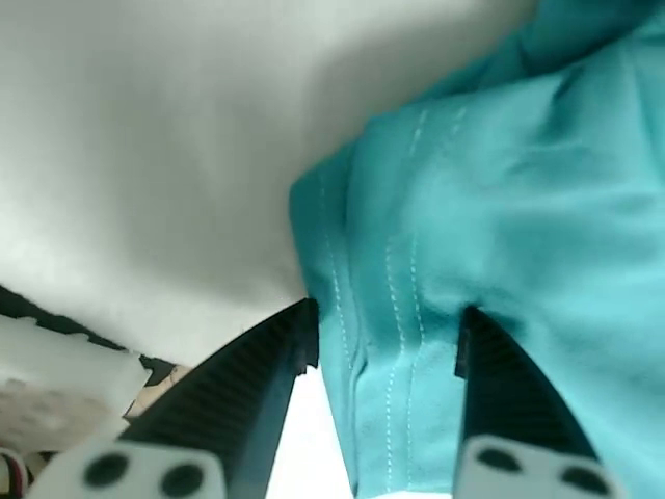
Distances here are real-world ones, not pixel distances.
What's the straight distance from the spot at [30, 256] over to the spot at [292, 469]?
9.8 centimetres

What's the straight distance from the spot at [133, 217] over to the spot at [206, 296]?
2.5 centimetres

What's the straight distance from the spot at [139, 425] over to the spot at [227, 307]?
3.6 centimetres

Check whether the spot at [139, 425] lies at a greater depth than the spot at [227, 307]. Return a boolean.
false

